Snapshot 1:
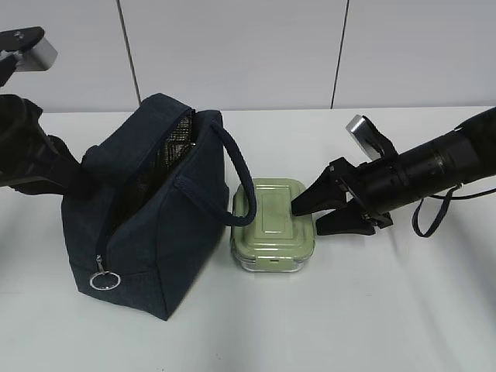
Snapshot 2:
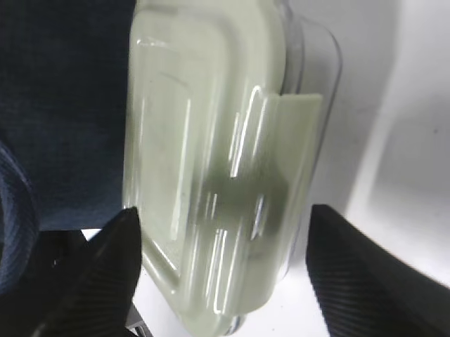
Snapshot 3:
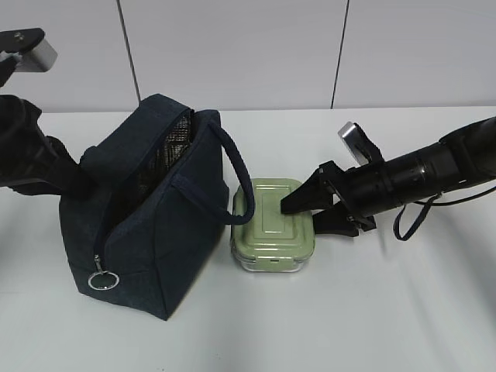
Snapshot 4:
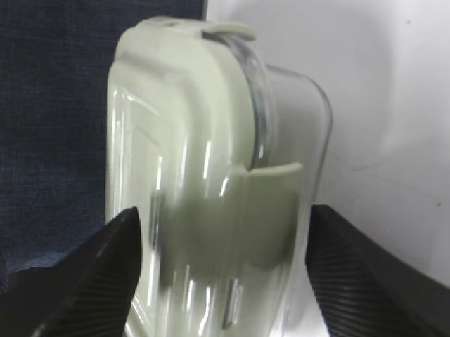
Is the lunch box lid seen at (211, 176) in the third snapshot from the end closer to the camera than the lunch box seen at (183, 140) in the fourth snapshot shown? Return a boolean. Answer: false
